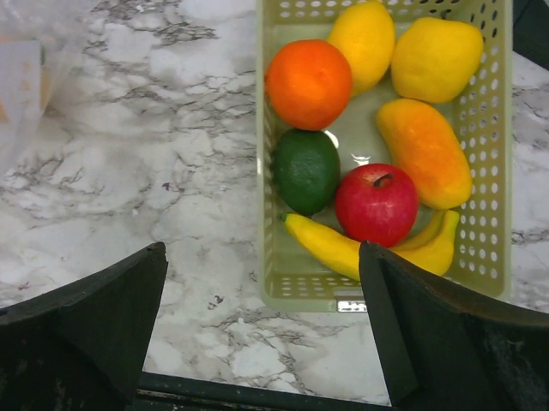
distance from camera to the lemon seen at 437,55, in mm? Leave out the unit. 280
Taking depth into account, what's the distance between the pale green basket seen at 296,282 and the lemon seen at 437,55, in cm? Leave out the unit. 23.8
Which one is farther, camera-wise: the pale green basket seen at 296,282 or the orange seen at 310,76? pale green basket
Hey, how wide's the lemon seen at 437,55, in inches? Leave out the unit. 2.9
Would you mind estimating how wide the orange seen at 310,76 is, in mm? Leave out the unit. 71
